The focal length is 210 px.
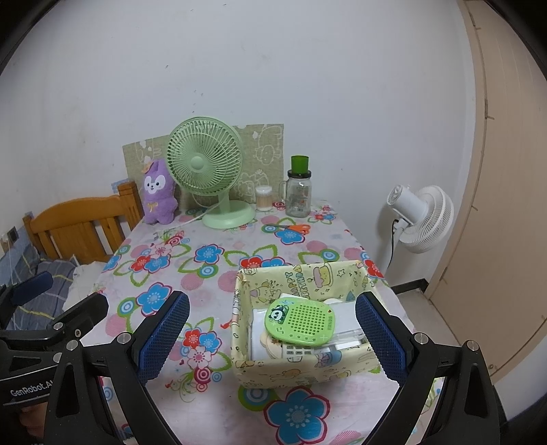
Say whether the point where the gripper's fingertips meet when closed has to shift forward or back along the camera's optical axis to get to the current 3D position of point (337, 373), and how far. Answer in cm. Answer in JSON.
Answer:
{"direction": "forward", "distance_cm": 8.5}

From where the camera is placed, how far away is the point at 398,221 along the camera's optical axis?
72.6cm

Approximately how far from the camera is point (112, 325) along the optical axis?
30.4 centimetres

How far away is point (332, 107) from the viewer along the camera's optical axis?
623 mm

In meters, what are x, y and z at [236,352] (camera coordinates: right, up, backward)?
(-0.038, -0.125, -0.197)

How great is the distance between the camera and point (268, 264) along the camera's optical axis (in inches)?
18.74

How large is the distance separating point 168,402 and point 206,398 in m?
0.061

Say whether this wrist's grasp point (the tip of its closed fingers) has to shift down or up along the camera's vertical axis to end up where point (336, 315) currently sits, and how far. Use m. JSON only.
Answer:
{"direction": "down", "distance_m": 0.074}

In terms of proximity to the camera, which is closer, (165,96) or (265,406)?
(265,406)

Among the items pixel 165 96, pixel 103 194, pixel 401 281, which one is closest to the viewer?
pixel 165 96

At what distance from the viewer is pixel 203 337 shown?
31.3 cm

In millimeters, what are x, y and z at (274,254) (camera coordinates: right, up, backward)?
(4, -48, -506)

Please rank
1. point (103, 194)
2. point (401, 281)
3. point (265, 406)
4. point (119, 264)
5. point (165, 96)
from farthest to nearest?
point (401, 281), point (103, 194), point (165, 96), point (119, 264), point (265, 406)

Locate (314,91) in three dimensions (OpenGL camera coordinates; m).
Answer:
(0.145, 0.487, -0.590)

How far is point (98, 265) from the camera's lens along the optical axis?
55.2cm

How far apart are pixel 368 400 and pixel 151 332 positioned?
0.297m

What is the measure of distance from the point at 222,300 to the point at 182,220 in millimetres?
397

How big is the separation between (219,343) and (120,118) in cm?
79.7

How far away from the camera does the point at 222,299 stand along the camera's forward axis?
1.267 ft

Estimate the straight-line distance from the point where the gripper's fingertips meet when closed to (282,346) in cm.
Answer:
18.3

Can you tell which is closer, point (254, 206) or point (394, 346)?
point (394, 346)

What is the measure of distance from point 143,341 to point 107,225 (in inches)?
36.39

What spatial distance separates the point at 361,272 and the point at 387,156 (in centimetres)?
66.6

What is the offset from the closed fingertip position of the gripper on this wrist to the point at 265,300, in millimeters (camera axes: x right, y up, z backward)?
(-12, -72, -209)

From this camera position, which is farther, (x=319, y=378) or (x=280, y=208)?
(x=280, y=208)

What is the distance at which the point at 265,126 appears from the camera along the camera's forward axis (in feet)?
2.122

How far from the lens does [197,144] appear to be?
0.456m
